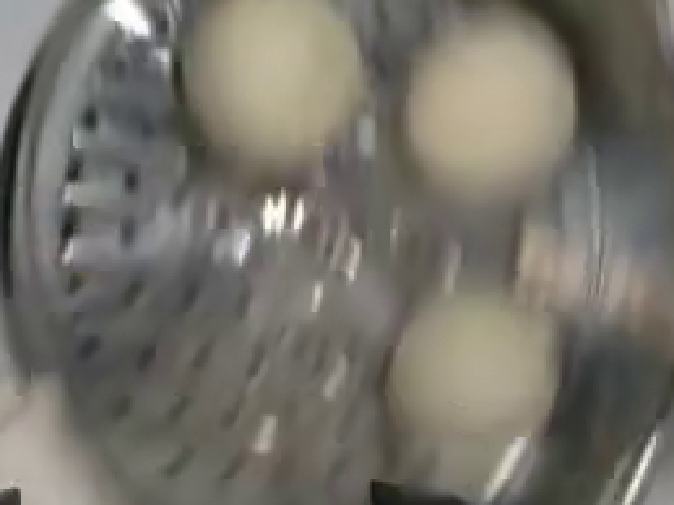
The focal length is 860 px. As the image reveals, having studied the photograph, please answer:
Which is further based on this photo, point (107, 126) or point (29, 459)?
point (107, 126)

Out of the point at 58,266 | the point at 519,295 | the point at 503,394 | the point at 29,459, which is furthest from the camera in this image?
the point at 519,295

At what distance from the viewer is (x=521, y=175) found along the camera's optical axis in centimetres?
39.4

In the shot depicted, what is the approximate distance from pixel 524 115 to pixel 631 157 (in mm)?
68

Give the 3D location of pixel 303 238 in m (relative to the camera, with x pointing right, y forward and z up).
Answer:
(-0.016, 0.383, 0.006)

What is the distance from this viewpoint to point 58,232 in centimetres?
33.4

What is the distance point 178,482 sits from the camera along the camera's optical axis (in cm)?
35.5

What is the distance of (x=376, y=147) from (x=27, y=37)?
22.2cm

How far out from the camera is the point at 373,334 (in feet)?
1.300

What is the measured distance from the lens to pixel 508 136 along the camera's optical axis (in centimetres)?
37.9

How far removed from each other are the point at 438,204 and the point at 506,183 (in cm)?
3.4

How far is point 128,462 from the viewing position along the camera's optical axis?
0.345 meters

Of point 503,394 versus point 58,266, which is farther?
point 503,394

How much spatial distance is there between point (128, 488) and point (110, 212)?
11.5 centimetres

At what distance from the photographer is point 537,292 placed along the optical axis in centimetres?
43.0

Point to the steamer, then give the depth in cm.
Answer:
[368, 204], 39.8 cm

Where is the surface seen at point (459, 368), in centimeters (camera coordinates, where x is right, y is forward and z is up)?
(5.0, 38.0, -5.0)

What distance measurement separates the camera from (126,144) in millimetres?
348
